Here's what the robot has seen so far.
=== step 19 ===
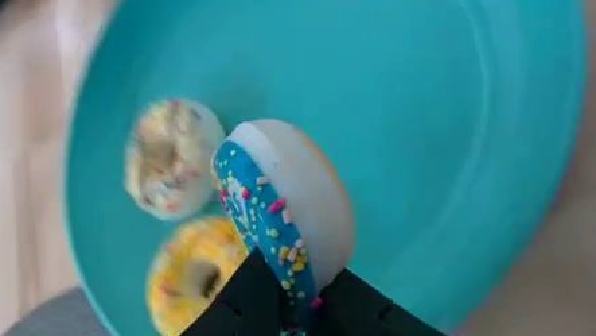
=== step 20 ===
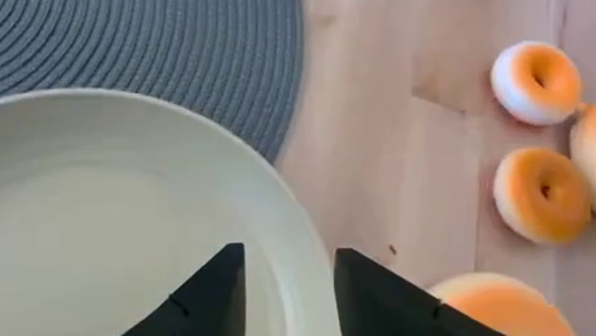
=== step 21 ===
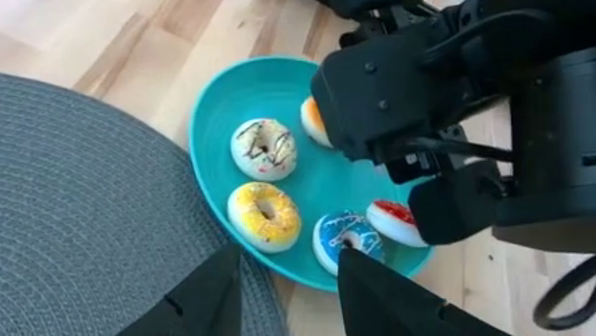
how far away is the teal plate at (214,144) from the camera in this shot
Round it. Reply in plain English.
Approximately 30 cm.
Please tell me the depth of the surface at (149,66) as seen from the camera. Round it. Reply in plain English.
Close to 33 cm.
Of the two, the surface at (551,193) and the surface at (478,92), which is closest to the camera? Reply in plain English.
Looks like the surface at (551,193).
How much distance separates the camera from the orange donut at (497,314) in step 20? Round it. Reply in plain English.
Its depth is about 19 cm.
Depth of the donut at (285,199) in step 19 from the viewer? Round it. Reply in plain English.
Roughly 8 cm.
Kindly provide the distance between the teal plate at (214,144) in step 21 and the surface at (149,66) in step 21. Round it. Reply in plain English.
It comes to 9 cm.
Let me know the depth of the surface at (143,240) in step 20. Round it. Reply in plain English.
I'd say 19 cm.
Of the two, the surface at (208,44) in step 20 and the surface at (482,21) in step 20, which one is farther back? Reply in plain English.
The surface at (482,21) in step 20 is more distant.
